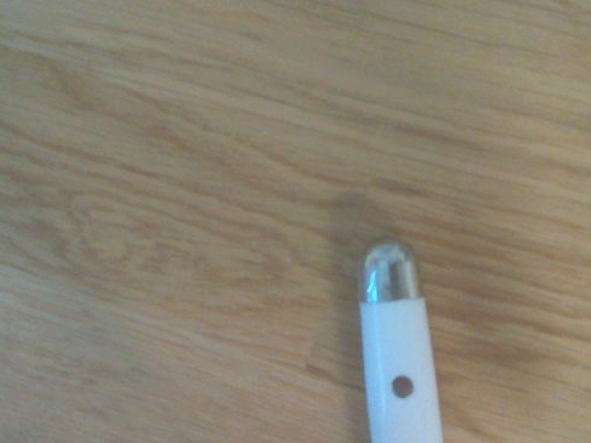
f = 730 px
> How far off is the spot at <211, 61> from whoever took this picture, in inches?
It's 7.0 inches away.
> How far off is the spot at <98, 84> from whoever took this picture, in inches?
It's 7.0 inches away.
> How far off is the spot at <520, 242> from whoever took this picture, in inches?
It's 6.9 inches away.
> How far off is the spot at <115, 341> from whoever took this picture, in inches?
It's 7.0 inches away.
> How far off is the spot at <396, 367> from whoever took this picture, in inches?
It's 6.4 inches away.
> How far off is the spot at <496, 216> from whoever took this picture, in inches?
It's 6.9 inches away.
